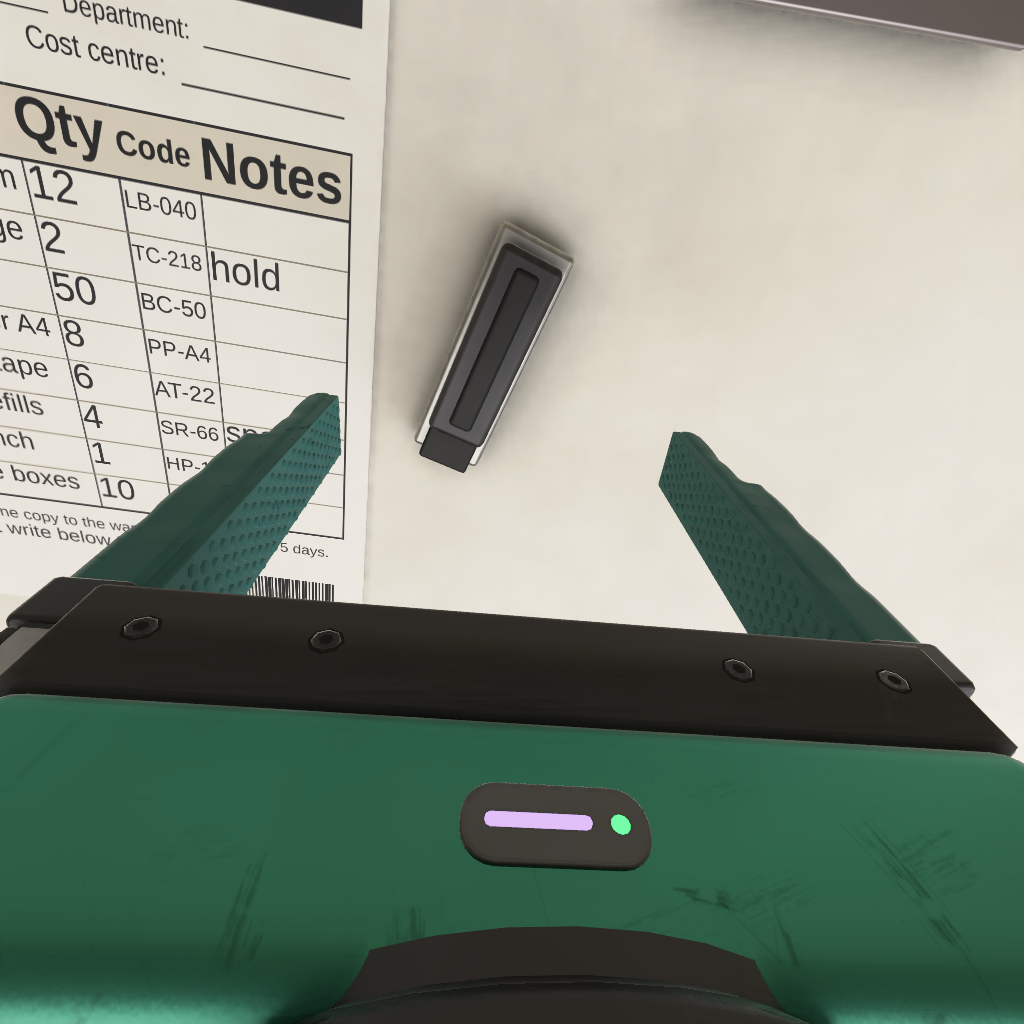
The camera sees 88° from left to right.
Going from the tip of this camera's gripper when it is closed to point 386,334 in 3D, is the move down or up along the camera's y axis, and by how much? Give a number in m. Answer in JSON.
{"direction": "up", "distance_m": 0.075}

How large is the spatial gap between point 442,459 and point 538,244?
0.13 m

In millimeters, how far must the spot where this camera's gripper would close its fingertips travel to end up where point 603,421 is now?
140

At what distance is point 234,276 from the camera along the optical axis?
0.28m

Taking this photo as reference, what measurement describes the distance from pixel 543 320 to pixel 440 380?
66mm

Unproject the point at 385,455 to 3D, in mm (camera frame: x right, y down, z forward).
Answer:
(-82, -37, 338)

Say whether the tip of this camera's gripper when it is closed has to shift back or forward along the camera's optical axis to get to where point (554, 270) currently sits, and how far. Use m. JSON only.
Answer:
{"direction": "forward", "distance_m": 0.052}

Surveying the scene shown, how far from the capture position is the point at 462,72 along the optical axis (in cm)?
24.5

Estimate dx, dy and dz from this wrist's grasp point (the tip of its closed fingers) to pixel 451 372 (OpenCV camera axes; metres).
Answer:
(-0.031, -0.048, 0.076)

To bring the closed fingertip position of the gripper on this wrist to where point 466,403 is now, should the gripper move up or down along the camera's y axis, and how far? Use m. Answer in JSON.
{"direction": "up", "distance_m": 0.032}

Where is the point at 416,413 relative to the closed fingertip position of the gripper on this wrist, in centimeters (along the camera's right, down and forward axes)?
(-5.7, -3.4, 11.8)

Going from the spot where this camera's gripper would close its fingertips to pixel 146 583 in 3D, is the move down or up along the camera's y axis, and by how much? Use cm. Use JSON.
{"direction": "down", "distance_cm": 4.0}

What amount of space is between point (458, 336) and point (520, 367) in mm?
38

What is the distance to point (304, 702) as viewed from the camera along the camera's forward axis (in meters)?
0.06

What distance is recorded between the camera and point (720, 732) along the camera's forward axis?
0.218 feet

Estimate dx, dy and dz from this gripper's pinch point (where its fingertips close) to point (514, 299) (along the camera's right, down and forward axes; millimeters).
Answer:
(3, -79, 56)

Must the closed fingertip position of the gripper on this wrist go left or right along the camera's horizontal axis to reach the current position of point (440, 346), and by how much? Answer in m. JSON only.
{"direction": "left", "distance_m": 0.040}

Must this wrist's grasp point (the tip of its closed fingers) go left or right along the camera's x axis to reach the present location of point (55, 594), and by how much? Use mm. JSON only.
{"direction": "left", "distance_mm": 73}

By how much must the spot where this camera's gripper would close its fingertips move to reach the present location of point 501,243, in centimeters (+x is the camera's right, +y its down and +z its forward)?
(-0.3, -10.8, 5.8)

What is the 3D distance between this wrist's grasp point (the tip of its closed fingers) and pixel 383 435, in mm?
149
